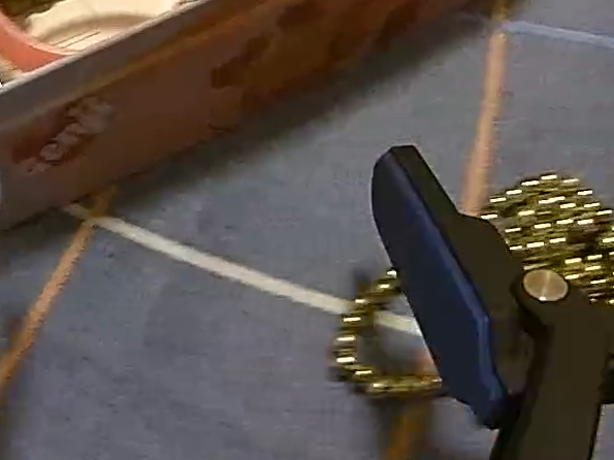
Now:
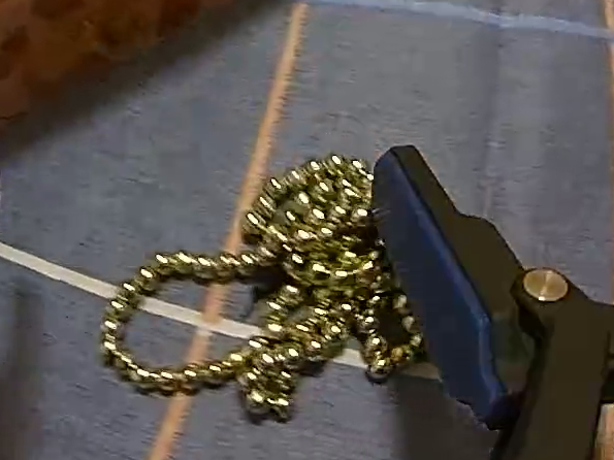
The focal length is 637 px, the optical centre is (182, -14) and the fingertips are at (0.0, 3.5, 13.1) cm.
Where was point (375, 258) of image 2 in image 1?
[591, 266]
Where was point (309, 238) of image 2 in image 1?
[535, 249]
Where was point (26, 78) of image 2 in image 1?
[248, 89]
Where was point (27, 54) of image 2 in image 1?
[257, 64]
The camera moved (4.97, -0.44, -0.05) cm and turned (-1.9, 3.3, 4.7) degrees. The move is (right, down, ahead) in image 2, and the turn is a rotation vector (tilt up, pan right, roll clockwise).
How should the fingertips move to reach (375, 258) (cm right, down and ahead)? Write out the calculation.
Match in image 1: (591, 266)
Lens distortion: too large to triangulate
Depth ≈ 11.7 cm
Right of the camera ≈ 3.9 cm
Down from the camera ≈ 5.5 cm
From the fingertips = (right, down, depth) − fingertips = (3.9, 5.5, 11.7) − (0.0, 3.5, 13.1) = (3.9, 2.0, -1.4) cm
Between the fingers? maybe
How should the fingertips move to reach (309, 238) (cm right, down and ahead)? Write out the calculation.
Match in image 1: (535, 249)
Lens distortion: too large to triangulate
Depth ≈ 12.2 cm
Right of the camera ≈ 2.6 cm
Down from the camera ≈ 5.2 cm
From the fingertips = (right, down, depth) − fingertips = (2.6, 5.2, 12.2) − (0.0, 3.5, 13.1) = (2.6, 1.7, -0.9) cm
Between the fingers? maybe
